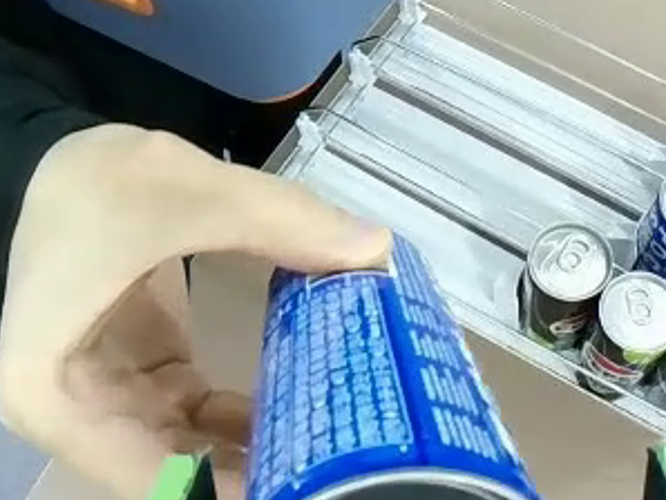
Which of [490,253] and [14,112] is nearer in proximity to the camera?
[14,112]

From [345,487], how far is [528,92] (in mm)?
568

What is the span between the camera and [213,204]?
0.21 meters

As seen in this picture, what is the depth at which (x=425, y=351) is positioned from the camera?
164 millimetres

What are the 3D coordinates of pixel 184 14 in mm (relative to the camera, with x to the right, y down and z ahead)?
(-65, -99, 329)

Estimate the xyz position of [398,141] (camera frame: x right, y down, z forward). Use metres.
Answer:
(0.053, -0.087, 0.643)

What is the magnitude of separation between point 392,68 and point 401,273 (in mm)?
491

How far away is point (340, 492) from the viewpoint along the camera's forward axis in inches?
4.88

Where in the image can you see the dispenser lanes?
[477, 119]

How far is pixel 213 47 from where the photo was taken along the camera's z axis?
34.4 cm

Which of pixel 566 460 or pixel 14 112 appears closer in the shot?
pixel 14 112

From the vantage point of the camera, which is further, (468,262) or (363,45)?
(363,45)

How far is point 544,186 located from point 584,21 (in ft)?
0.56

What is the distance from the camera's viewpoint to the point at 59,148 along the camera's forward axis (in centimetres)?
24.1

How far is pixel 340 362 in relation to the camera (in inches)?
6.35

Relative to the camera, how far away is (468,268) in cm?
59.5

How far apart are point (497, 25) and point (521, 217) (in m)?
0.19

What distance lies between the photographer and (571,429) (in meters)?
0.55
